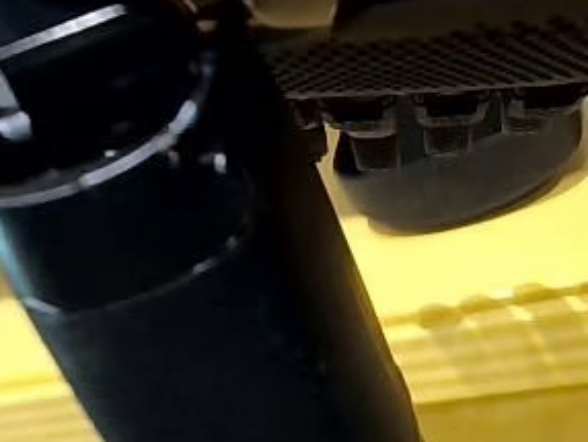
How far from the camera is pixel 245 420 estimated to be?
0.205 feet

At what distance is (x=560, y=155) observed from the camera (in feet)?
1.000

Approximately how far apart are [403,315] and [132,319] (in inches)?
9.22

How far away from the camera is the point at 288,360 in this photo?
6.1cm

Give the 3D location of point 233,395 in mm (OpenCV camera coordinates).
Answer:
(-6, 17, 61)

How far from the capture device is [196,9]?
5.9 cm

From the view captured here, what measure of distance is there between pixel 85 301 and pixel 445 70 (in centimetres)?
4.7

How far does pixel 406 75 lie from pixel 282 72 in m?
0.014

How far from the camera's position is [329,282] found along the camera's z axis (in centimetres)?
6.5

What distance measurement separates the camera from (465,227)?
0.316 m

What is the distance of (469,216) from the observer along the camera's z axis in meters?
0.312

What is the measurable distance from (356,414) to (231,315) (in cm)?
2.0

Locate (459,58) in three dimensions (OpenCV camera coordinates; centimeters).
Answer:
(1.9, -1.8, 7.1)

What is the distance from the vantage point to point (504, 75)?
0.245 feet

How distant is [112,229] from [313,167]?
0.023 m

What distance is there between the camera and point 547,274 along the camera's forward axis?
0.263 m

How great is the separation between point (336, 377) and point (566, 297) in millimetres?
215

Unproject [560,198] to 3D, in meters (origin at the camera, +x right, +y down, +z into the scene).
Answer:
(0.135, -0.013, 0.305)
